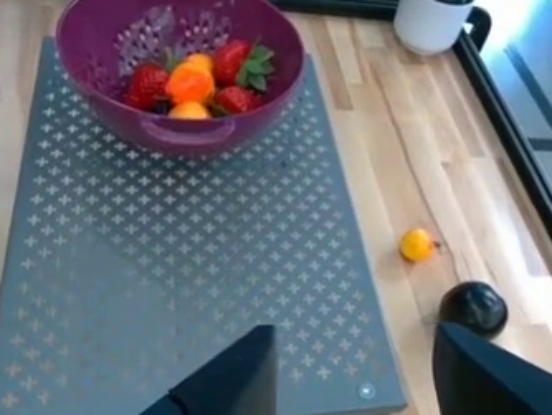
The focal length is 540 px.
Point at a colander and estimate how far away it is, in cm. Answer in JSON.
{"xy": [147, 14], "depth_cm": 37.6}
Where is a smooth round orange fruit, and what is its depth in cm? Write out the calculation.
Location: (192, 85)
Endpoints: (167, 84), (214, 84)
Size in pixels = 214 − 167 = 47 px
Actual size ≈ 3.0 cm
Depth = focal length × actual size ÷ size in pixels = 540 × 3.0 ÷ 47 = 34.5 cm
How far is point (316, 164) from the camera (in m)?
0.396
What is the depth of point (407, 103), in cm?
68.7
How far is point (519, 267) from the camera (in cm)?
56.4
